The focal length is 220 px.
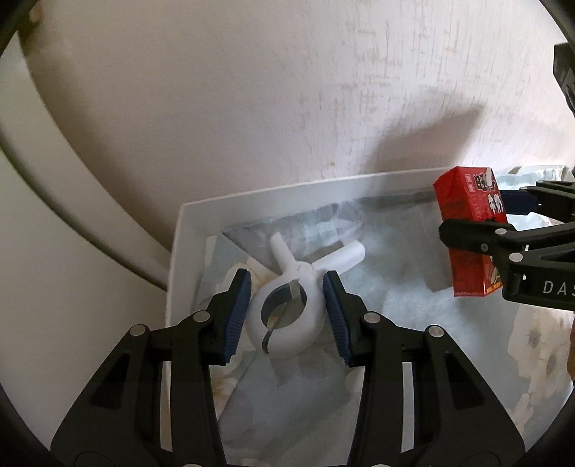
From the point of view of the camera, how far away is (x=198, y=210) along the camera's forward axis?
0.171 m

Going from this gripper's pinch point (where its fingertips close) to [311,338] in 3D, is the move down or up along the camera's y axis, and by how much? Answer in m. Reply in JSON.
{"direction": "down", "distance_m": 0.023}

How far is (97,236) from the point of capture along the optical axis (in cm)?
13.1

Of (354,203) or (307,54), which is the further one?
(354,203)

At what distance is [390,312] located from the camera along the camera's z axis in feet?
0.457

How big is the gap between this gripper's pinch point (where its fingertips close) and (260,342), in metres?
0.041

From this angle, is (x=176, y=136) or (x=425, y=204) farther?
(x=425, y=204)

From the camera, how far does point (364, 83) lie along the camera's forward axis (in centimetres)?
10.7

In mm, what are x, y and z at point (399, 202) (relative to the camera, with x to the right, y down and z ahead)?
(101, -20, 186)

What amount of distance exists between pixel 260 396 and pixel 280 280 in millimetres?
85

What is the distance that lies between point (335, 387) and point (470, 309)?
119 mm

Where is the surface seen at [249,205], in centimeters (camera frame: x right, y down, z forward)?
(-3.2, -1.6, 17.8)

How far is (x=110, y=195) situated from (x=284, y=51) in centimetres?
17.2

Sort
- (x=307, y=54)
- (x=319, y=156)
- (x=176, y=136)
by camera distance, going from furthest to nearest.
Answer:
(x=319, y=156) > (x=176, y=136) > (x=307, y=54)

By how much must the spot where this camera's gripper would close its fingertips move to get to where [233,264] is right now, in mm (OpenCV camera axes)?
(-45, -3, 44)

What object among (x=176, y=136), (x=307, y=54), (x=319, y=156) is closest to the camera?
(x=307, y=54)

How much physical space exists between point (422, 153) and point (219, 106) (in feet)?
0.524

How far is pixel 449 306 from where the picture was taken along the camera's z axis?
0.129 meters

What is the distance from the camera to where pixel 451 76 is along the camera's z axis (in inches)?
3.70

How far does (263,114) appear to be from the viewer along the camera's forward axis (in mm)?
123

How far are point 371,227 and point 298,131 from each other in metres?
0.098

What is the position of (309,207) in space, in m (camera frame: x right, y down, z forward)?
(0.018, -0.015, 0.190)

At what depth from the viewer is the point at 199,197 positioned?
6.92 inches

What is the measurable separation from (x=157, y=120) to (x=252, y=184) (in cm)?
8.8

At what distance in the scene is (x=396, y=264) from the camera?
0.518 ft

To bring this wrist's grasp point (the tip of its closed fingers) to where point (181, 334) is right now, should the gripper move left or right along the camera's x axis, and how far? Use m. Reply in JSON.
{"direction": "left", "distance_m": 0.036}

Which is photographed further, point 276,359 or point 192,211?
point 192,211
